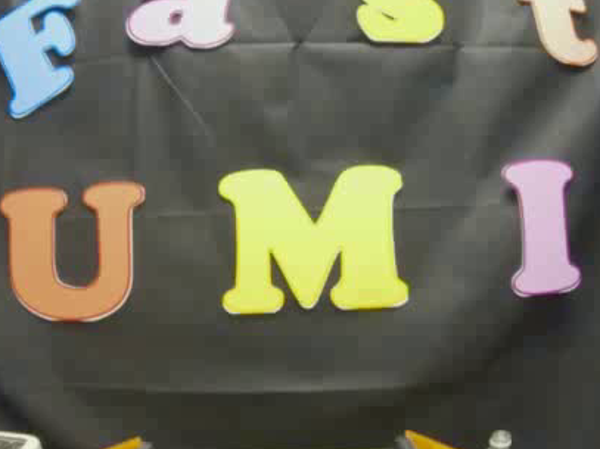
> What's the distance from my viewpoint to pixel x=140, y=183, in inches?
Approximately 35.4 in.
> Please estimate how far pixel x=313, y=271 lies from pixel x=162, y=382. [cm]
approx 37.5 cm
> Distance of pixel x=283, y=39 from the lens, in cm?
Roughly 96.9 cm.
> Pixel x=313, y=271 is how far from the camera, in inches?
Close to 34.9 in.
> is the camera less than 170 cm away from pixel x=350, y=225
yep
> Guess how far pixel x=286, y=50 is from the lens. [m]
About 0.961 m from the camera.
